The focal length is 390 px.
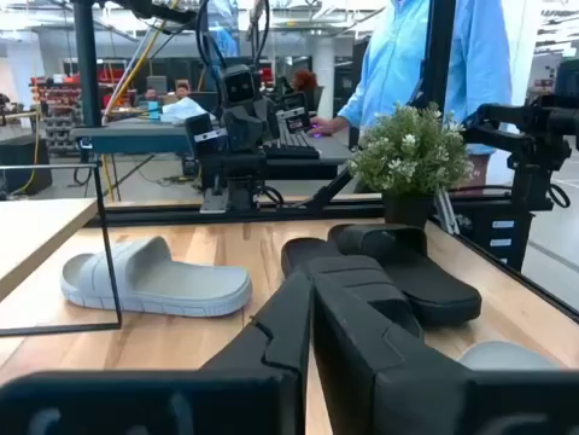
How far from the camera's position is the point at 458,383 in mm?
37

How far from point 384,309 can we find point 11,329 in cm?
40.3

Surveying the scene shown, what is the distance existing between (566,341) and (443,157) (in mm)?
306

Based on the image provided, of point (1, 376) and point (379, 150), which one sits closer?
point (1, 376)

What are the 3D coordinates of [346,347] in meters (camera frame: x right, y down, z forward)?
(0.010, 0.023, 0.069)

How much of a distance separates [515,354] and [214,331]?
28.8 cm

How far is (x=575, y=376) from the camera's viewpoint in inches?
1.42

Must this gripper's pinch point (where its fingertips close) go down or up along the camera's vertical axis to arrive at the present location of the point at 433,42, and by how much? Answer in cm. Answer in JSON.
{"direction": "up", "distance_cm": 36.8}

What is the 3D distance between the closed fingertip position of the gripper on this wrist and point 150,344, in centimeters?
33.2

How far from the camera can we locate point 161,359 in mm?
368

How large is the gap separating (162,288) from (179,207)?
1.255 feet

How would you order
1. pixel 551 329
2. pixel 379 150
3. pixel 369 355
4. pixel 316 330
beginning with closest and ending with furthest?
1. pixel 369 355
2. pixel 316 330
3. pixel 551 329
4. pixel 379 150

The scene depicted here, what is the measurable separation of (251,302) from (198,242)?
220 millimetres

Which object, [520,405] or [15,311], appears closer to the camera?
[520,405]

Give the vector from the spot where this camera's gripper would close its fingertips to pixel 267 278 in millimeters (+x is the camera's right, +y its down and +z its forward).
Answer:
(-38, 66, 440)

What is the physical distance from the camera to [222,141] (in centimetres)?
71.9

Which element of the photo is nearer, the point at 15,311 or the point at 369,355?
the point at 369,355

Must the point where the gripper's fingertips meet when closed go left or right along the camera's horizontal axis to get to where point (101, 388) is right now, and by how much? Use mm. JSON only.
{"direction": "left", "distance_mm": 22}

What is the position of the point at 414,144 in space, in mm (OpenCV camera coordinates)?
(194, -114, 617)

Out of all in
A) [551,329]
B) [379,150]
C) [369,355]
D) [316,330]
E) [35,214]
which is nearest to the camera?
[369,355]

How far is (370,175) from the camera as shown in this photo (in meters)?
0.67

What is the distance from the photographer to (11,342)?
391mm

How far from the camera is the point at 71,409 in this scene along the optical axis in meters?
0.03

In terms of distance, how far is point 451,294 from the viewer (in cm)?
44.1

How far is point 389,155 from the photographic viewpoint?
643mm

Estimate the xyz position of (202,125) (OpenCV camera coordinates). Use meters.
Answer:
(-0.161, -0.169, 0.710)

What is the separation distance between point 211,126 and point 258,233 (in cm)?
21.8
